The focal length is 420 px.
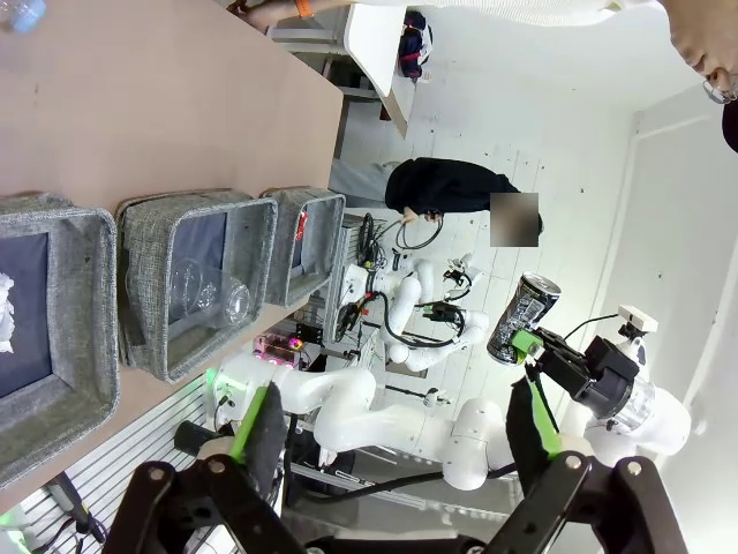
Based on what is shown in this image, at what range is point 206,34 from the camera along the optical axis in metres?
0.472

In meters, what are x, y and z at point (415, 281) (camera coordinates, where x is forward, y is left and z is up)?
(2.054, -0.216, 0.009)

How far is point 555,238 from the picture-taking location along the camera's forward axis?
331.0cm

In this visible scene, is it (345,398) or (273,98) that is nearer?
(273,98)

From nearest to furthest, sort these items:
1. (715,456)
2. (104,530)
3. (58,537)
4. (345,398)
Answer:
(58,537), (104,530), (345,398), (715,456)

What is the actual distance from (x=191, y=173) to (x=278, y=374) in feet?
1.982

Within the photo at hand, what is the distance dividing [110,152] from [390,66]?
1327mm

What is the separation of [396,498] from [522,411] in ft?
13.399

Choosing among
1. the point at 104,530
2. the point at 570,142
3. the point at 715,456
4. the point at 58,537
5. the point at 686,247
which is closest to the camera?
the point at 58,537

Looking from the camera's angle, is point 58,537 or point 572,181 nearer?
point 58,537

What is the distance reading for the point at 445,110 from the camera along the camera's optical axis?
10.724 ft

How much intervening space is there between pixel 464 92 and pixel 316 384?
299.2cm

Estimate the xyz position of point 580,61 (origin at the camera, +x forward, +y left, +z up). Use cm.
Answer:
(229.9, -140.3, 148.4)

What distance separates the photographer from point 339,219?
102.3 cm

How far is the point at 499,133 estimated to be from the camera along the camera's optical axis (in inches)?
126.57

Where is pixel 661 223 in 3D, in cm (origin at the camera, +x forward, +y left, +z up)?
(237.7, -198.5, 40.7)

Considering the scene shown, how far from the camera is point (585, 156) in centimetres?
308.3

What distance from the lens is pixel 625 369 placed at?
1.497 ft

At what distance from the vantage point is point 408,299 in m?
2.045

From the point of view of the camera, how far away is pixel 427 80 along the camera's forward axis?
2.899m

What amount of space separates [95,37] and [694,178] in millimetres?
2823

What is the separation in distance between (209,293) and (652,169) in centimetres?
314.2

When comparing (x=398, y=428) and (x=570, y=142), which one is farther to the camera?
(x=570, y=142)
